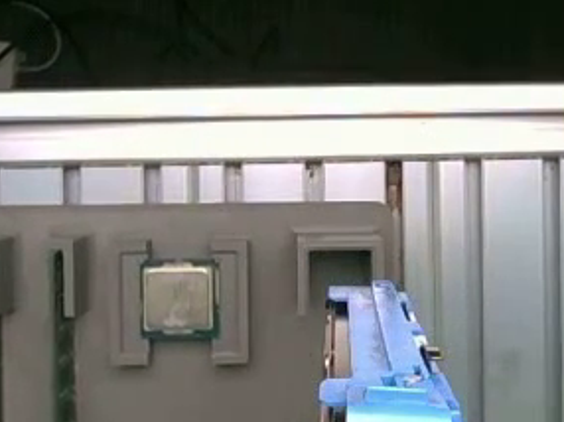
The depth of the surface at 257,22 is 47.3 inches.
In camera coordinates, the surface at 85,93 has a depth of 15.2 inches.
From where the picture was taken, the surface at 490,334 is about 15.3 inches away.
The estimated depth of the surface at 4,95 from the camera is 15.3 inches.
The estimated depth of the surface at 229,407 from the camera is 15.1 inches.
